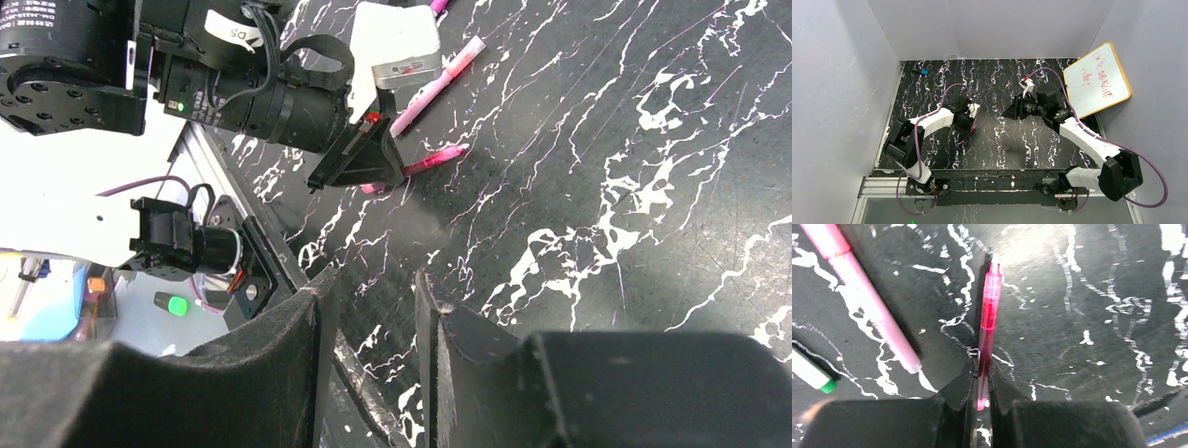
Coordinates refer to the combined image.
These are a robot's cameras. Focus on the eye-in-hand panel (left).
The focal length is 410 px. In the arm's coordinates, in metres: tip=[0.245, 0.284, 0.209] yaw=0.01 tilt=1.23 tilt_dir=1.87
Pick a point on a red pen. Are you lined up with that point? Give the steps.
Red pen: at (432, 159)
Going straight down, the gripper lands at: (548, 301)
Offset right in the image ≈ -0.088 m
Offset up in the image ≈ 0.132 m
Image right, in the arm's axes = (cos(yaw), sin(yaw)) = (cos(0.01), sin(0.01)) = (1.000, 0.010)
Image up, in the arm's axes = (-sin(yaw), cos(yaw)) = (-0.010, 1.000)
Move = offset right × image right + offset up × image up = -0.088 × (1.000, 0.010) + 0.132 × (-0.010, 1.000) = (-0.089, 0.131) m
Target = tip + move = (0.245, 0.284) + (-0.089, 0.131) = (0.156, 0.415) m
Distance to move = √((-0.089)² + 0.131²) = 0.158 m
Lined up (within 0.02 m)? 0.158 ≥ 0.02, so no
